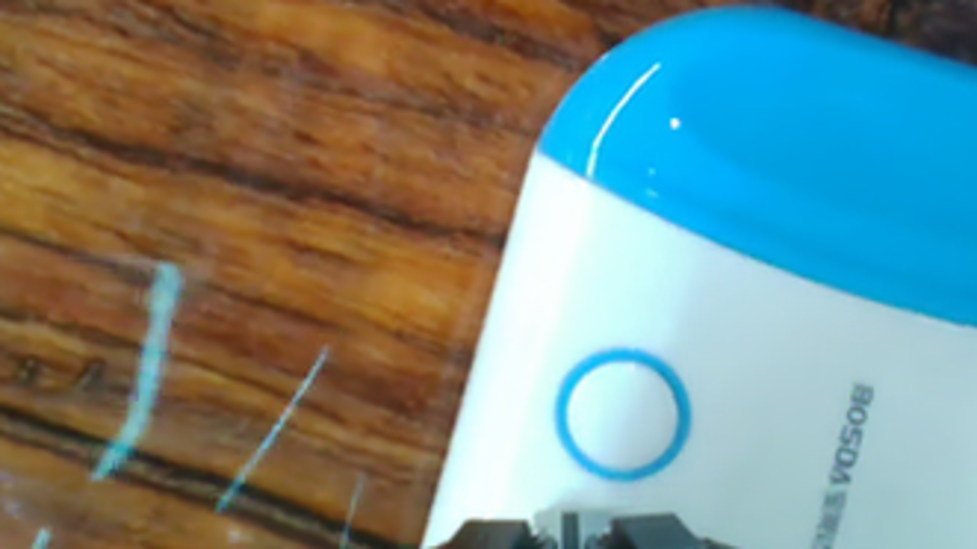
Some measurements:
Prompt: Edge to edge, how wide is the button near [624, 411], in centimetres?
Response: about 2.5 centimetres

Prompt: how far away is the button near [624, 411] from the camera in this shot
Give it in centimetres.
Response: about 26.0 centimetres

